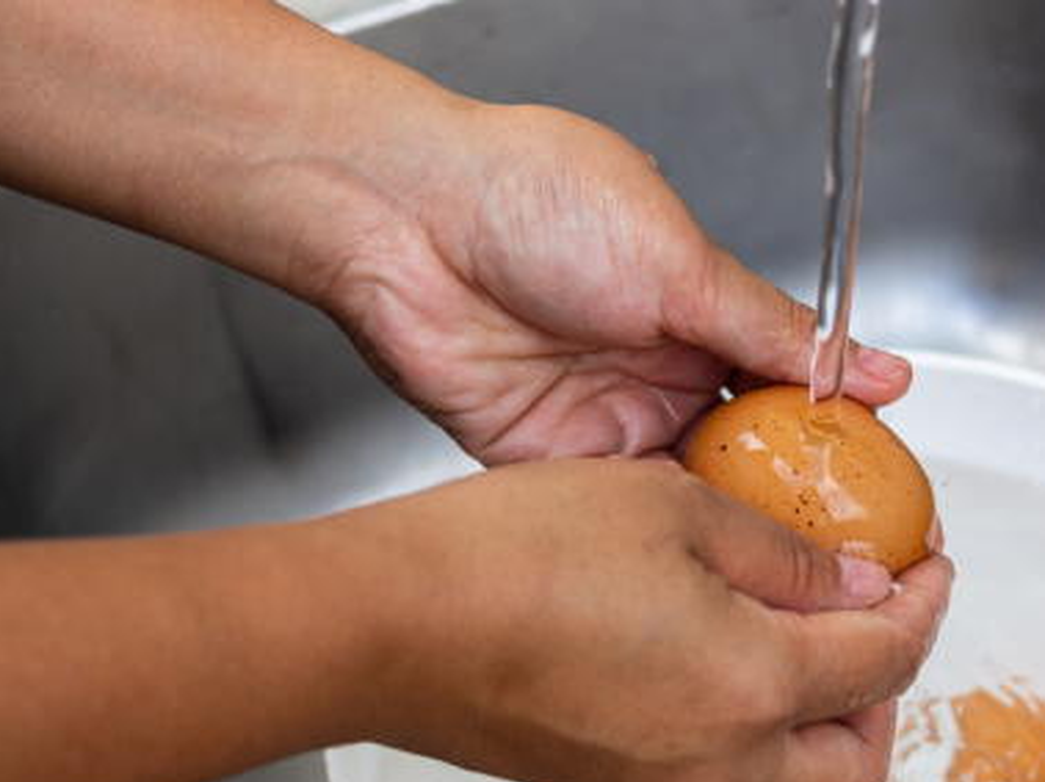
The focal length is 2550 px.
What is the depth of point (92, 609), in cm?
42.5
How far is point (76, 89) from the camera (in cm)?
55.7
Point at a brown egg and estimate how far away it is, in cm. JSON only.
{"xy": [819, 473], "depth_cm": 53.5}
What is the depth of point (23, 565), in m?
0.42
